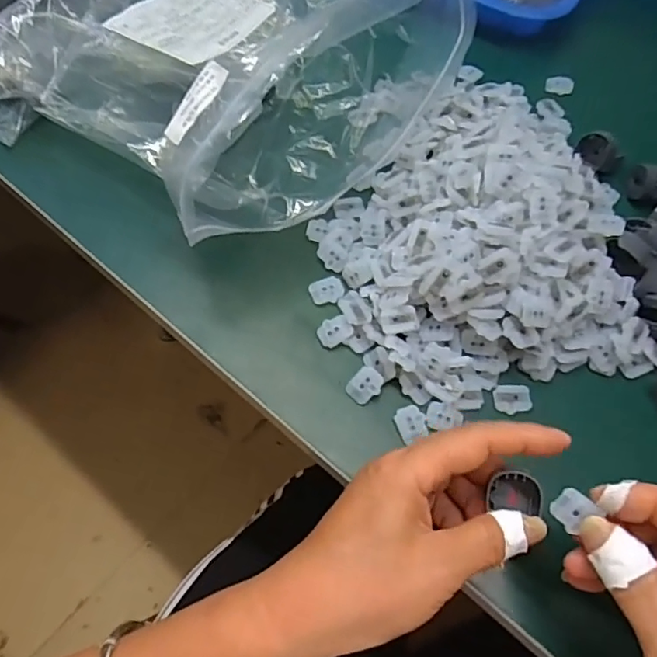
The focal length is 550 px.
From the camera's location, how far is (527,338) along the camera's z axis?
1.057 feet

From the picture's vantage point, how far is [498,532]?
246 millimetres

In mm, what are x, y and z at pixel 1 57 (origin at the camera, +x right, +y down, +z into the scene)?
(-235, -195, 394)

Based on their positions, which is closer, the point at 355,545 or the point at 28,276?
the point at 355,545

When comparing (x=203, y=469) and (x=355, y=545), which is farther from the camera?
(x=203, y=469)

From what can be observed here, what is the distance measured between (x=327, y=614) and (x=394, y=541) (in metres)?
0.04

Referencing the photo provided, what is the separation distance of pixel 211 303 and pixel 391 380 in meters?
0.14

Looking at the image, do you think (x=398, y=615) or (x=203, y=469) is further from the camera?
(x=203, y=469)

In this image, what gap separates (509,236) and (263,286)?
0.541ft

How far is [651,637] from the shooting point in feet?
0.68

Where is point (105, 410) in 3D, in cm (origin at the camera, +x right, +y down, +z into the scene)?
(-41.1, 15.1, 101.0)

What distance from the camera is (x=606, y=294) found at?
33.7cm

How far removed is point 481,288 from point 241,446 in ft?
2.62

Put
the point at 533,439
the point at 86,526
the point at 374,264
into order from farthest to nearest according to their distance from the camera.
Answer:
the point at 86,526
the point at 374,264
the point at 533,439

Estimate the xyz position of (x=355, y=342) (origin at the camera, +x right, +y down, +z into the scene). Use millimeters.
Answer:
(17, 9, 347)

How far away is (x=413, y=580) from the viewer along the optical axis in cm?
22.0

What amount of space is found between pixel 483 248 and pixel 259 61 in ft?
0.55

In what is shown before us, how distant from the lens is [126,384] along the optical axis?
101.6cm

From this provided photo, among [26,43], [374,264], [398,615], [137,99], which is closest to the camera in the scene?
[398,615]

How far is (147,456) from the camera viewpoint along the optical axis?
1.01 metres

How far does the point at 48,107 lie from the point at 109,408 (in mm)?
705

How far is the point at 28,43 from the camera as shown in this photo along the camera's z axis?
396mm

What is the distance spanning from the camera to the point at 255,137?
0.43 metres
